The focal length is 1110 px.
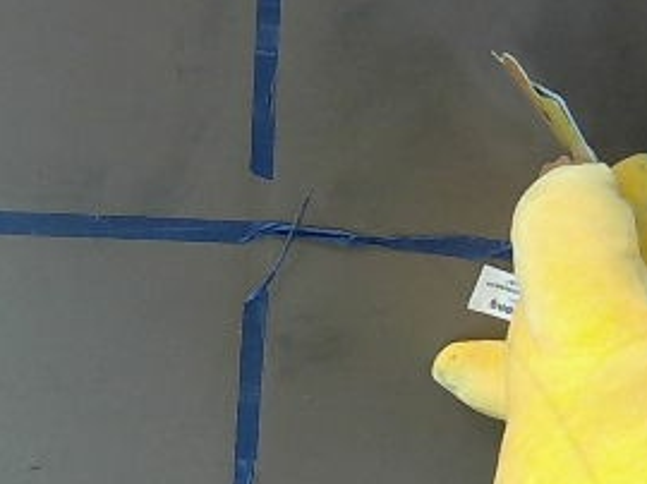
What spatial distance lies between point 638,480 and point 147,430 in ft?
0.750

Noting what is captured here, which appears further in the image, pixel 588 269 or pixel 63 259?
pixel 63 259

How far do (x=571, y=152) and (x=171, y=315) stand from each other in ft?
0.588

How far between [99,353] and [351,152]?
13.8cm

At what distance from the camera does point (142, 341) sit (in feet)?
1.557

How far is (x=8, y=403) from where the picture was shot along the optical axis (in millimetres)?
471

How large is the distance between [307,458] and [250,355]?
5.2 cm

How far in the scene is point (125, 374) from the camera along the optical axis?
0.475 m

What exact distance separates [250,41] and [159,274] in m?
0.106

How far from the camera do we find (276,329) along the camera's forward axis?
0.481 m

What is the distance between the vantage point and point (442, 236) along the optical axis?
48.5cm

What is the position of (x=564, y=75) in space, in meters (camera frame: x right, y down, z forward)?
(0.100, -0.070, 0.483)

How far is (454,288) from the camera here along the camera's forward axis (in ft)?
1.602

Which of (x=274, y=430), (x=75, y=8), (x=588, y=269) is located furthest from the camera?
(x=274, y=430)

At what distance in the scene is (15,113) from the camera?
1.497ft

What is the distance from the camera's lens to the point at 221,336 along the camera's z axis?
0.478 m

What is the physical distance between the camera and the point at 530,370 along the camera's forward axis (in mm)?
369

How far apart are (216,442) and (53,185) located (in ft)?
0.432

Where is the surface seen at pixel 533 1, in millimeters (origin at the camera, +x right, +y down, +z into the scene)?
(87, -101, 478)

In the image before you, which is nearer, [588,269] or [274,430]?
[588,269]

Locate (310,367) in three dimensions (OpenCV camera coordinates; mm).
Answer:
(-6, 54, 485)

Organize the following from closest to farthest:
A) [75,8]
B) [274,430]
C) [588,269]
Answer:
[588,269] < [75,8] < [274,430]

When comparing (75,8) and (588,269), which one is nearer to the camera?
(588,269)
